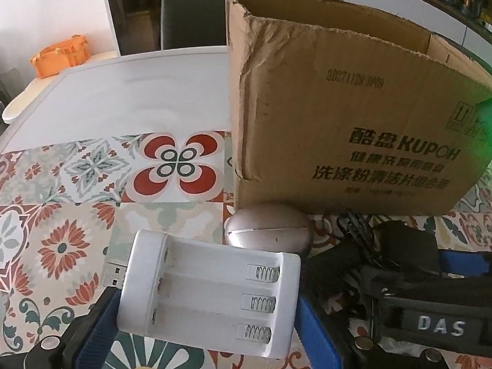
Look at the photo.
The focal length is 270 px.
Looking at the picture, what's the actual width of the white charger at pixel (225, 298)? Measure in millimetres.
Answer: Approx. 45 mm.
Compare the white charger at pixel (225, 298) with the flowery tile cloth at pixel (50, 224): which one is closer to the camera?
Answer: The white charger.
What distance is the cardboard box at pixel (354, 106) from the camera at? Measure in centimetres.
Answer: Approx. 11.6 cm.
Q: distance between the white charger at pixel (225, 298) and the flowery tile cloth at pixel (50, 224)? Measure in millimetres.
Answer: Approx. 196 mm.
